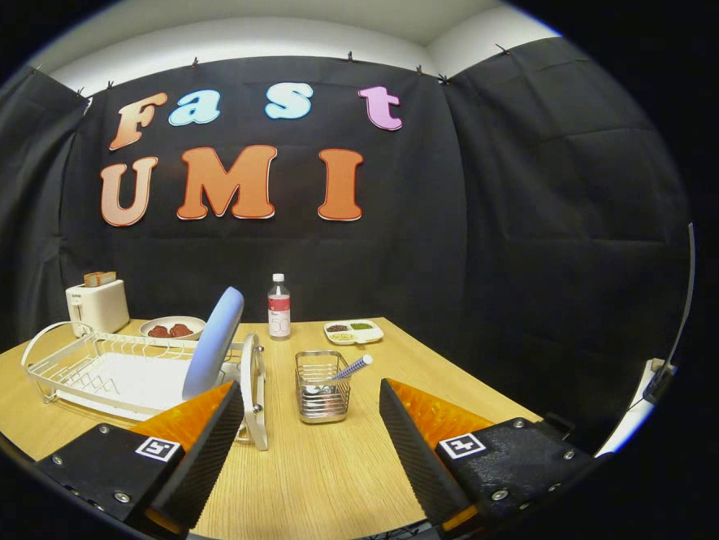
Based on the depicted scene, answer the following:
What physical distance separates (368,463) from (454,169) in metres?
1.073

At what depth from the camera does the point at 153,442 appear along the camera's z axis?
5.2cm

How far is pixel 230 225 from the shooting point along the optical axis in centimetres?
79.4

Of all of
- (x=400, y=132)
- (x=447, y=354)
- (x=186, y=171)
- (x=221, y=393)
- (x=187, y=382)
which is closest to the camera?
(x=221, y=393)

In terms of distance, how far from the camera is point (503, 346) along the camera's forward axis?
0.826 m

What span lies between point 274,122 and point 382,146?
1.353ft

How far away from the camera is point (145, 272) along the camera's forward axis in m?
0.736

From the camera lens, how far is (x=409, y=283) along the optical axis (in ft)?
3.119

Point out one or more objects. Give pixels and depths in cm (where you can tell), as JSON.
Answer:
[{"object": "spoon", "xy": [348, 370], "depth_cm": 30.0}, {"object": "basket", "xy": [321, 385], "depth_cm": 31.7}, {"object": "plate", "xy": [214, 342], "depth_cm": 24.2}, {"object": "dish rack", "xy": [91, 368]}, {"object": "table", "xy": [310, 468], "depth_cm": 21.2}]

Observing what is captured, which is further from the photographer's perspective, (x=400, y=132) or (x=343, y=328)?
(x=400, y=132)

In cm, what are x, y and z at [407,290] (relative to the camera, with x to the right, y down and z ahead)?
(17.5, 8.4, 95.2)

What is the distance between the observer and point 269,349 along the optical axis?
0.581 meters

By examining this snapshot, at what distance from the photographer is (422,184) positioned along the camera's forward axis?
0.941 m

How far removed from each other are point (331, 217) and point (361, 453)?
0.781 metres

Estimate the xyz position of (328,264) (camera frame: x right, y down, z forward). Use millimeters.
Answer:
(-102, -20, 885)

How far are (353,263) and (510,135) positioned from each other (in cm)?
82.1

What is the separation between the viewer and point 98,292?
0.446m

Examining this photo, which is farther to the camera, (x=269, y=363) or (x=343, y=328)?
(x=343, y=328)
